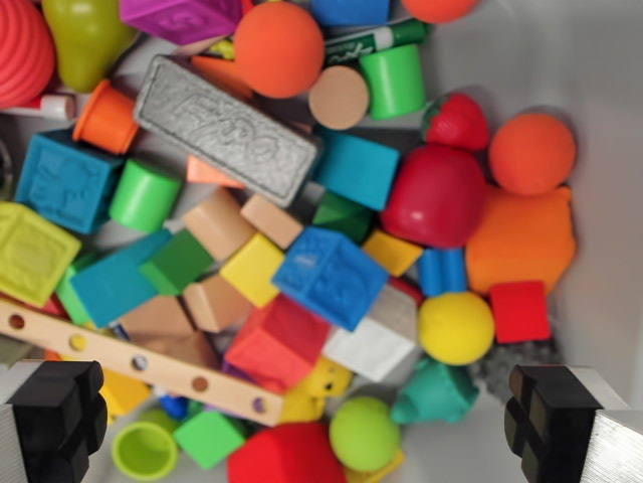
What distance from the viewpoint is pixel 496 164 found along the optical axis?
0.382 meters

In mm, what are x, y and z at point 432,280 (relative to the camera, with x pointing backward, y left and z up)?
(-402, -82, -29)

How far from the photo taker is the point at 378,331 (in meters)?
0.384

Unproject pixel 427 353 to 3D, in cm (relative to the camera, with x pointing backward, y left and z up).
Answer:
(-45.1, -8.7, -9.8)

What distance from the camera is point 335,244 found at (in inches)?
13.70

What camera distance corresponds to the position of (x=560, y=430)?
9.4cm

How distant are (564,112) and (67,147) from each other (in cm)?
36.8

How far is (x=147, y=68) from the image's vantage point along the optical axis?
0.375 meters

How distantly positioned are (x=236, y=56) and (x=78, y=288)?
20.2 cm

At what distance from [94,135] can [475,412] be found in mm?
386

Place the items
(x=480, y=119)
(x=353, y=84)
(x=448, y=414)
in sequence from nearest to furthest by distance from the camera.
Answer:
(x=353, y=84), (x=480, y=119), (x=448, y=414)

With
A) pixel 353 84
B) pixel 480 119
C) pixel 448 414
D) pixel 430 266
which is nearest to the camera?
pixel 353 84

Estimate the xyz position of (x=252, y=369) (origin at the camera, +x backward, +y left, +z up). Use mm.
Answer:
(-407, 61, -101)

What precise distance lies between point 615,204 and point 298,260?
21.9cm

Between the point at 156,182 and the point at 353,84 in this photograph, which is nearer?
the point at 353,84

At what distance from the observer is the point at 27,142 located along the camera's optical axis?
398 millimetres

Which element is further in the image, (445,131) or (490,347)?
(490,347)

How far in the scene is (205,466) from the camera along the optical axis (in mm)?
452

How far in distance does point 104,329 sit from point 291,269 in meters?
0.162

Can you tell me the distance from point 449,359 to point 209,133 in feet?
0.822

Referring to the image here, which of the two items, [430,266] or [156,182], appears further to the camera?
[430,266]

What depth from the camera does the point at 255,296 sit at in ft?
1.303

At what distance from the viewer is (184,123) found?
35.0 cm
